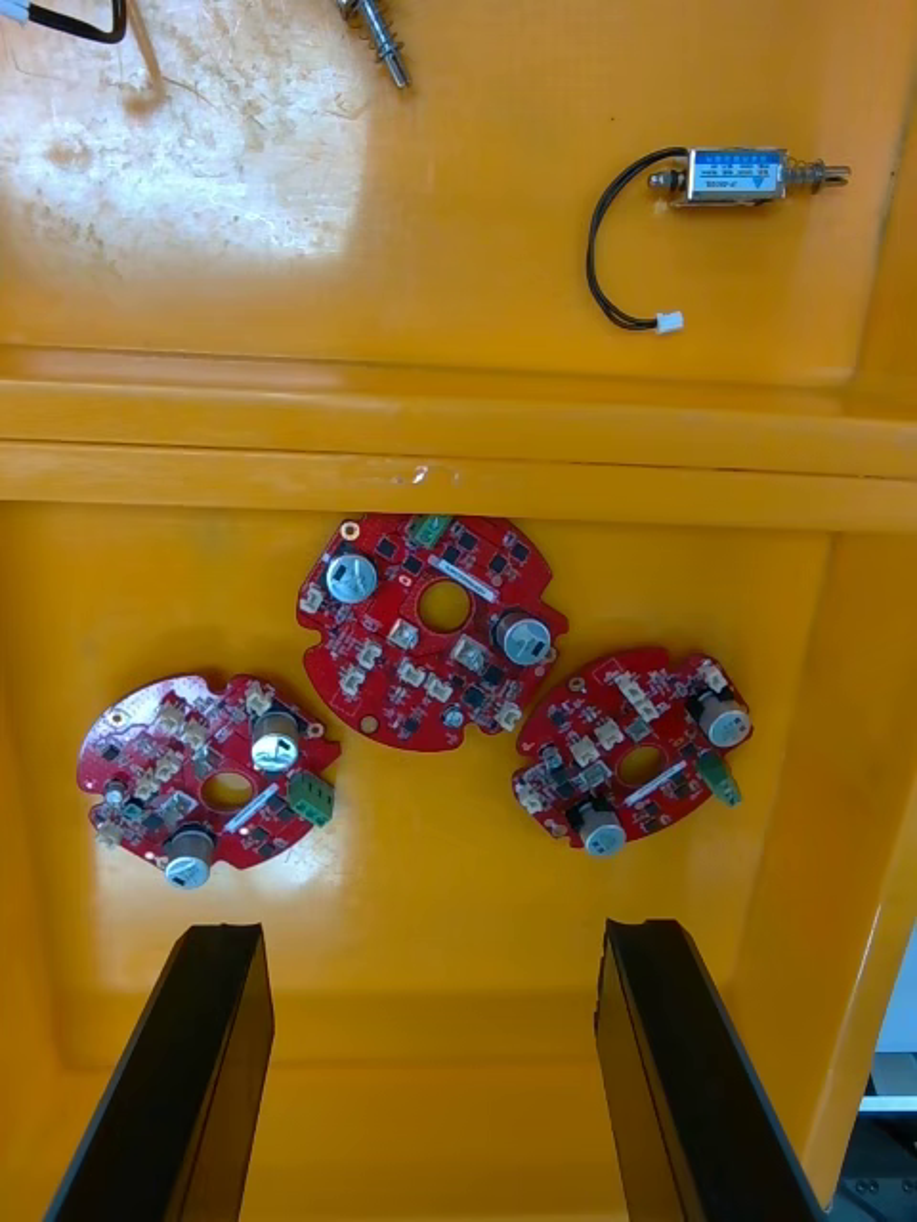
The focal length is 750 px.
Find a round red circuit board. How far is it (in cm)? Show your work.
Position in the image: (577, 778)
Opposite edges: (514, 791), (742, 702)
Apparent size = √((742 − 514)² + (791 − 702)²) = 245 px
Real size ≈ 8.9 cm
Distance = focal length × real size / apparent size = 750 × 8.9 / 245 = 27.2 cm
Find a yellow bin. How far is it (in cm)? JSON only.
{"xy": [220, 291], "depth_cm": 23.5}
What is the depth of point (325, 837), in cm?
30.1
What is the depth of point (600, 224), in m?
0.234
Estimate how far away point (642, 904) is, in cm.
32.2
